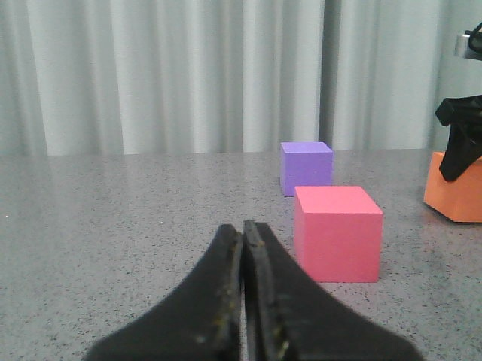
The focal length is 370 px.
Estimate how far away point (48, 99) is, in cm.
68.2
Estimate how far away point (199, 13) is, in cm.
65.2
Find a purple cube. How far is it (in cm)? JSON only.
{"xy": [306, 161], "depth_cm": 47.1}
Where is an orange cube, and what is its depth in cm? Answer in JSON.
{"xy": [457, 198], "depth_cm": 38.9}
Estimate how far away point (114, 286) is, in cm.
29.9
